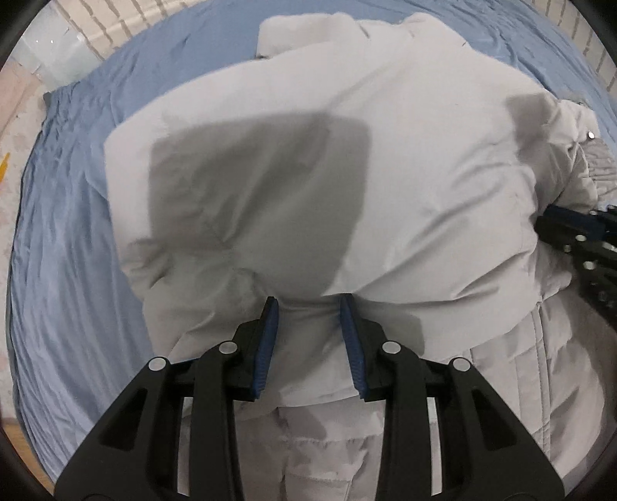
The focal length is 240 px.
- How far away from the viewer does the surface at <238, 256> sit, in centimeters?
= 12.5
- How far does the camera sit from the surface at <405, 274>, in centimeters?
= 10.9
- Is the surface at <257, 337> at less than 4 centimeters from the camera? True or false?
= False
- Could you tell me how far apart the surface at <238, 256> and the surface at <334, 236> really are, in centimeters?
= 5.2
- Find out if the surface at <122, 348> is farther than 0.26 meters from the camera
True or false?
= False
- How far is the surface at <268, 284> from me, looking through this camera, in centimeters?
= 12.4
